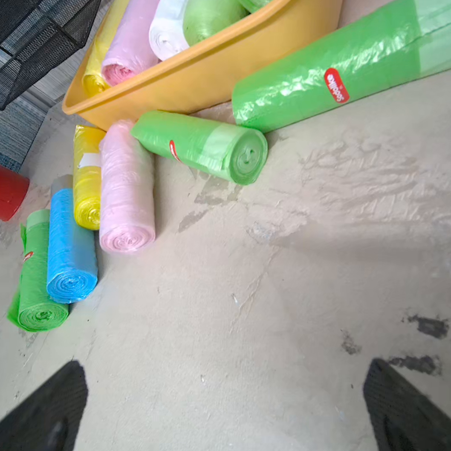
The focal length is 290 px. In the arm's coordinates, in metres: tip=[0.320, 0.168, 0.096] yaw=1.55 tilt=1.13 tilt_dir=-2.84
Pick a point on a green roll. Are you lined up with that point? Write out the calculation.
Green roll: at (226, 150)
Where the gripper would land if lowered straight down: (311, 395)
Offset right in the picture ≈ -0.025 m
Offset up in the picture ≈ 0.144 m
Picture right, in the arm's axes = (cos(yaw), sin(yaw)) = (cos(1.55), sin(1.55)) = (0.021, 1.000)
Picture up, in the arm's axes = (-sin(yaw), cos(yaw)) = (-1.000, 0.021)
Move = offset right × picture right + offset up × picture up = -0.025 × (0.021, 1.000) + 0.144 × (-1.000, 0.021) = (-0.145, -0.022) m
Goal = tip + move = (0.320, 0.168) + (-0.145, -0.022) = (0.175, 0.146) m
Distance to move = √((-0.145)² + (-0.022)²) = 0.147 m
Lined up (within 0.02 m)? 0.147 ≥ 0.02, so no
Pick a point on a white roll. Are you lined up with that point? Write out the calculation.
White roll: at (166, 40)
Where the gripper would land if lowered straight down: (311, 395)
Offset right in the picture ≈ -0.062 m
Offset up in the picture ≈ 0.258 m
Picture right, in the arm's axes = (cos(yaw), sin(yaw)) = (cos(1.55), sin(1.55)) = (0.021, 1.000)
Picture up, in the arm's axes = (-sin(yaw), cos(yaw)) = (-1.000, 0.021)
Move = offset right × picture right + offset up × picture up = -0.062 × (0.021, 1.000) + 0.258 × (-1.000, 0.021) = (-0.259, -0.057) m
Goal = tip + move = (0.320, 0.168) + (-0.259, -0.057) = (0.061, 0.111) m
Distance to move = √((-0.259)² + (-0.057)²) = 0.265 m
Lined up (within 0.02 m)? 0.265 ≥ 0.02, so no
